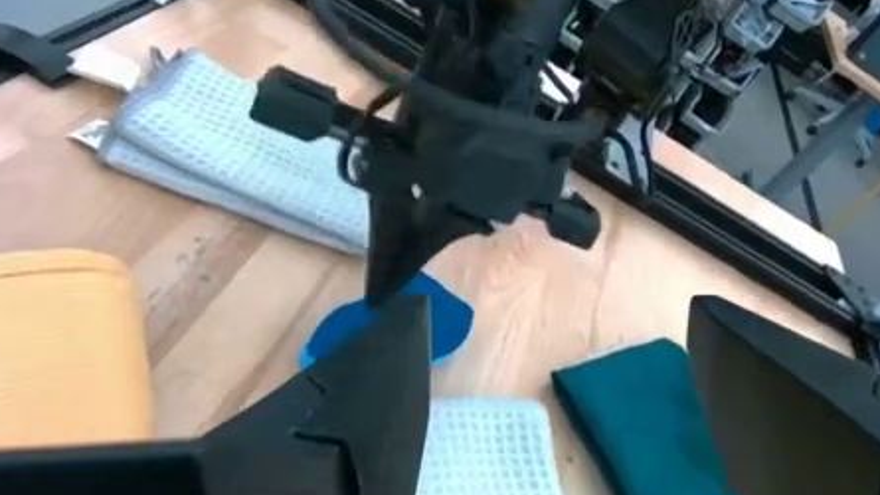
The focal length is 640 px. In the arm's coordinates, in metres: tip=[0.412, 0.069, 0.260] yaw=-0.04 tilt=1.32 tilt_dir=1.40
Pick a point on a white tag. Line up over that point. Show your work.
White tag: pixel (91, 131)
Spot straight below the gripper: below the picture
Offset right in the picture ≈ -0.188 m
Offset up in the picture ≈ 0.263 m
Picture right, in the arm's axes = (cos(yaw), sin(yaw)) = (cos(-0.04), sin(-0.04)) = (0.999, -0.040)
Picture up, in the arm's axes = (-sin(yaw), cos(yaw)) = (0.040, 0.999)
Move = offset right × picture right + offset up × picture up = -0.188 × (0.999, -0.040) + 0.263 × (0.040, 0.999) = (-0.177, 0.270) m
Target = tip + move = (0.412, 0.069) + (-0.177, 0.270) = (0.235, 0.339) m
Distance to move = √((-0.177)² + 0.270²) = 0.323 m
Lined up before moving (within 0.02 m)? 0.323 ≥ 0.02, so no
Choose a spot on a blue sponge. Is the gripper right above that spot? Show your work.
Blue sponge: pixel (451, 339)
Spot straight below the gripper: below the picture
Offset right in the picture ≈ 0.062 m
Offset up in the picture ≈ 0.202 m
Picture right, in the arm's axes = (cos(yaw), sin(yaw)) = (cos(-0.04), sin(-0.04)) = (0.999, -0.040)
Picture up, in the arm's axes = (-sin(yaw), cos(yaw)) = (0.040, 0.999)
Move = offset right × picture right + offset up × picture up = 0.062 × (0.999, -0.040) + 0.202 × (0.040, 0.999) = (0.070, 0.199) m
Target = tip + move = (0.412, 0.069) + (0.070, 0.199) = (0.482, 0.268) m
Distance to move = √(0.070² + 0.199²) = 0.211 m
Lined up (within 0.02 m)? 0.211 ≥ 0.02, so no
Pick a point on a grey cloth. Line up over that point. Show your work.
Grey cloth: pixel (186, 141)
Spot straight below the gripper: below the picture
Offset right in the picture ≈ -0.132 m
Offset up in the picture ≈ 0.260 m
Picture right, in the arm's axes = (cos(yaw), sin(yaw)) = (cos(-0.04), sin(-0.04)) = (0.999, -0.040)
Picture up, in the arm's axes = (-sin(yaw), cos(yaw)) = (0.040, 0.999)
Move = offset right × picture right + offset up × picture up = -0.132 × (0.999, -0.040) + 0.260 × (0.040, 0.999) = (-0.121, 0.265) m
Target = tip + move = (0.412, 0.069) + (-0.121, 0.265) = (0.291, 0.334) m
Distance to move = √((-0.121)² + 0.265²) = 0.291 m
Lined up before moving (within 0.02 m)? 0.291 ≥ 0.02, so no
